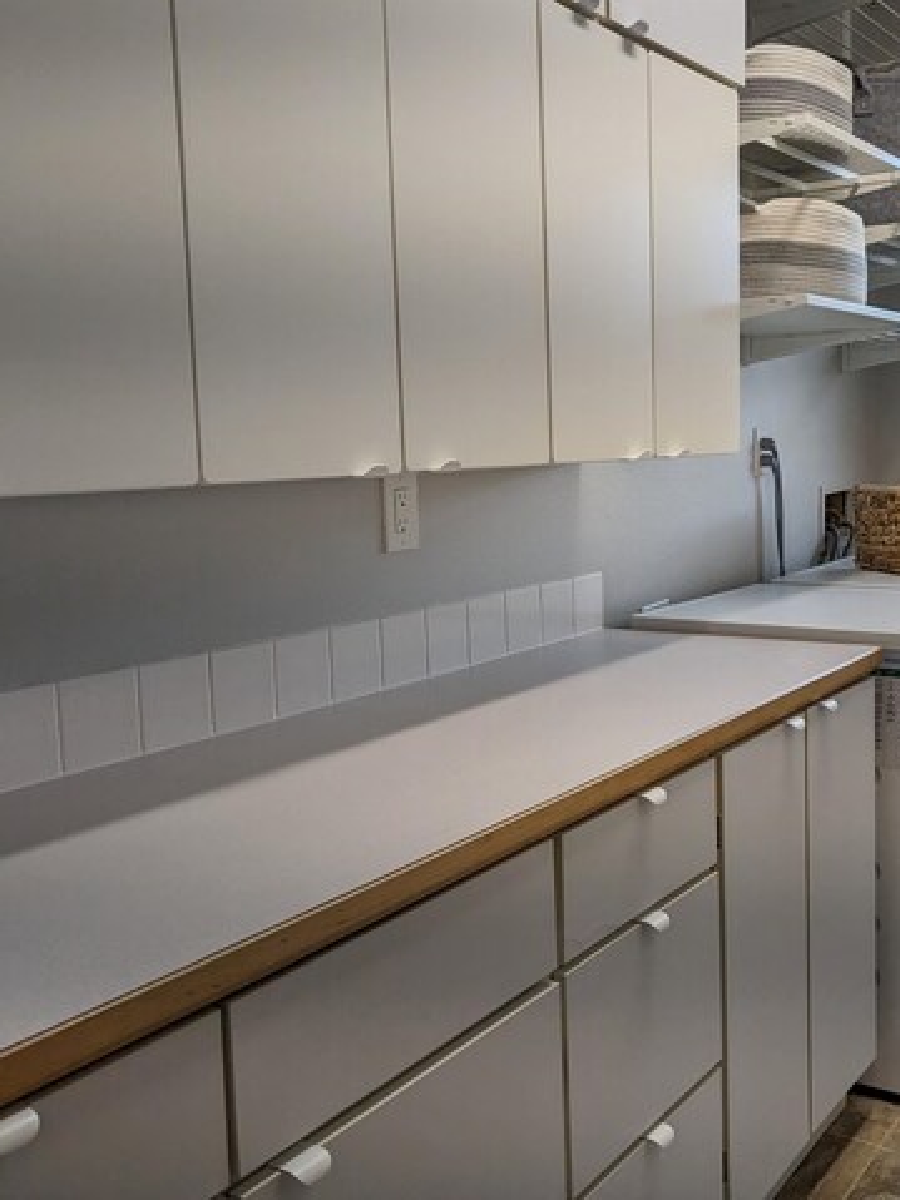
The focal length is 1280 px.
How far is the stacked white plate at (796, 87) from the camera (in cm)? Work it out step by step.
Endpoints: (739, 92), (854, 91)
Real size: about 21.3 cm
Size in the image = sqrt((854 - 739)^2 + (92 - 91)^2) = 115 px
Distance = focal length * real size / size in the image = 1280 * 21.3 / 115 = 237.1 cm
